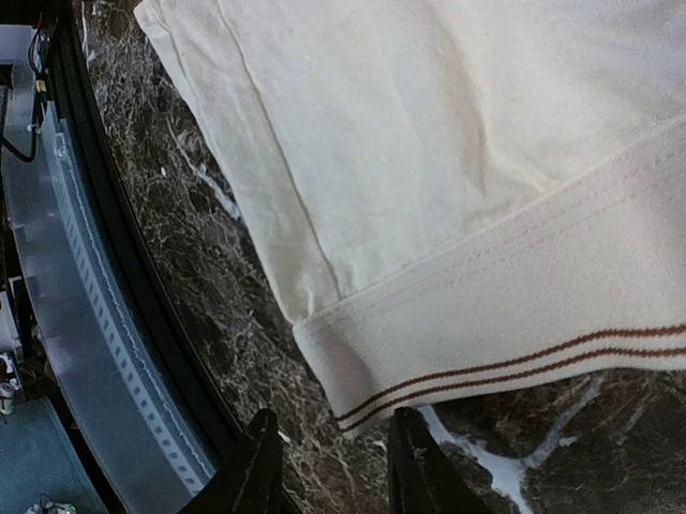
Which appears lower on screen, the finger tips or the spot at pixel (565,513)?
the spot at pixel (565,513)
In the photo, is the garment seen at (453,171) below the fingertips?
no
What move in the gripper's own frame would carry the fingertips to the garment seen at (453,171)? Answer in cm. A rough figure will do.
right 3 centimeters, up 7 centimeters and forward 2 centimeters
